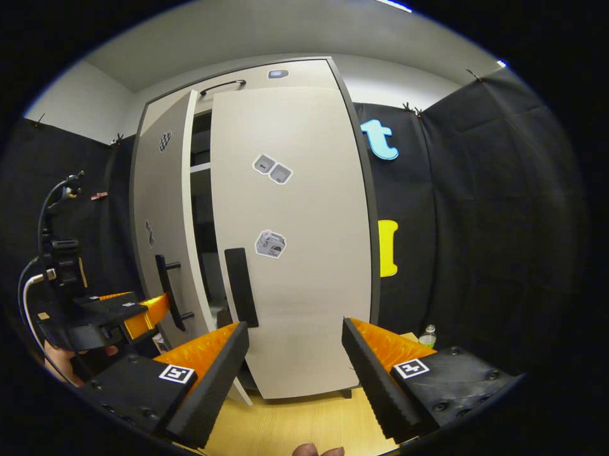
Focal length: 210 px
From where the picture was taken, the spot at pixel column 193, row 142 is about 52 centimetres away.
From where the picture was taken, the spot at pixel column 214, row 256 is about 66 centimetres away.
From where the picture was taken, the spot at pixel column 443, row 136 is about 82 centimetres away.
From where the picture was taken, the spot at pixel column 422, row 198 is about 98 centimetres away.
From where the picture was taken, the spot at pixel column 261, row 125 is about 34 centimetres away.
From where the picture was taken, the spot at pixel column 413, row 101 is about 99 centimetres away.
